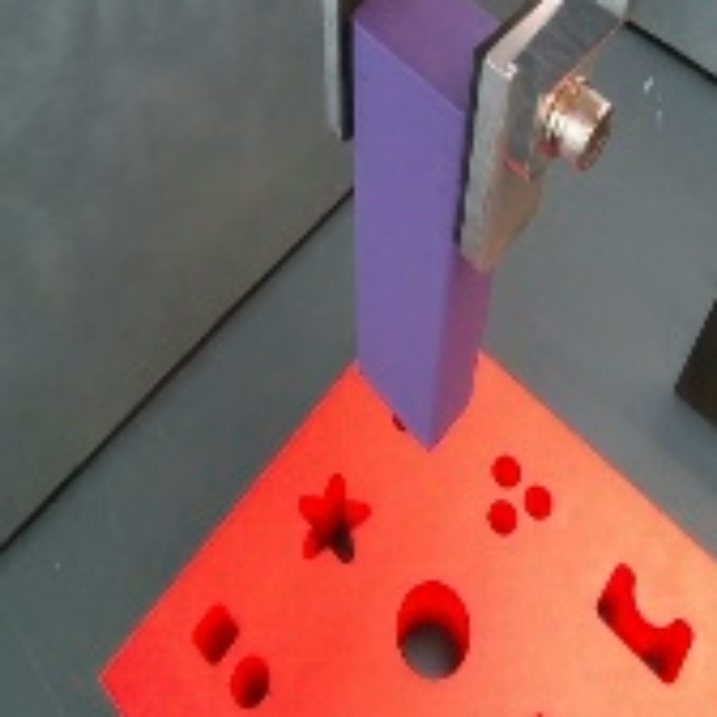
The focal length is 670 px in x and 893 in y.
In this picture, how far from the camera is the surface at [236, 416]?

0.440 m

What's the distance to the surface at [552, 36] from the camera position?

0.107 m

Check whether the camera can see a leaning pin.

no

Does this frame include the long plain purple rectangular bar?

yes

